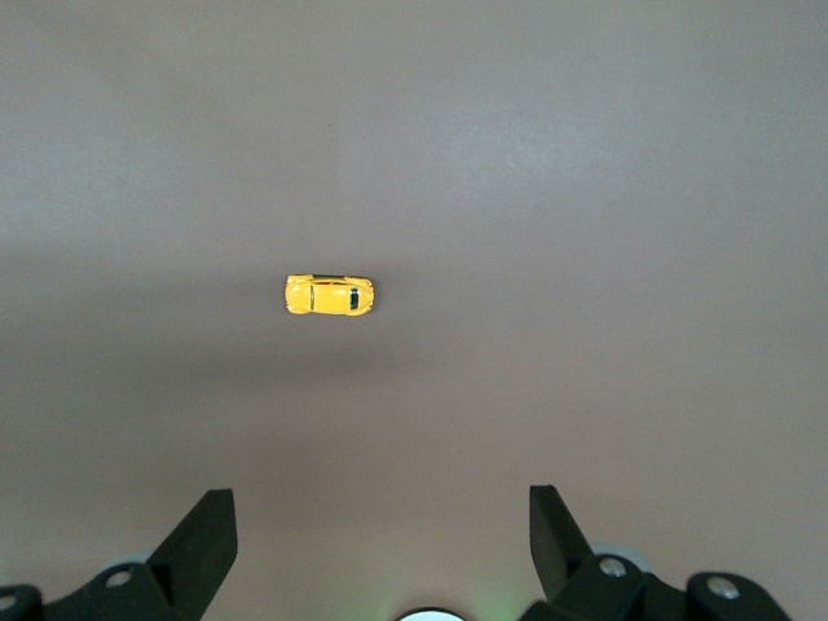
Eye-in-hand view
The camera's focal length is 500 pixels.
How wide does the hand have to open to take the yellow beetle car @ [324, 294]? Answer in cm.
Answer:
4.4
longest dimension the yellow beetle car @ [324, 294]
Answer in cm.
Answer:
10.3
